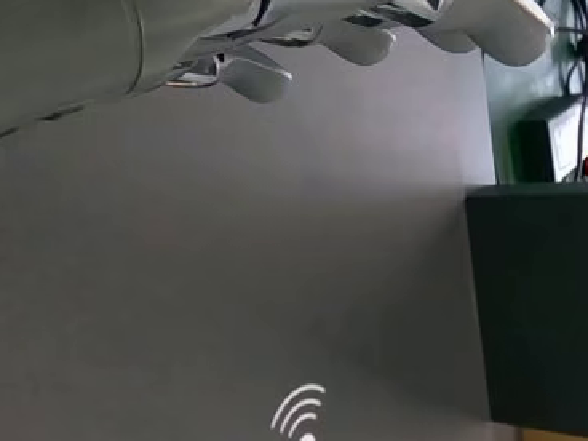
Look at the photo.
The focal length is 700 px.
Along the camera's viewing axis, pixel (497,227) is 36 cm out.
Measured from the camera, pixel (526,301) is 35 cm away.
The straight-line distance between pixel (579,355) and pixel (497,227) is 8 cm.
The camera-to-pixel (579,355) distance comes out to 34 cm.
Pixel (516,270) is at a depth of 36 cm.
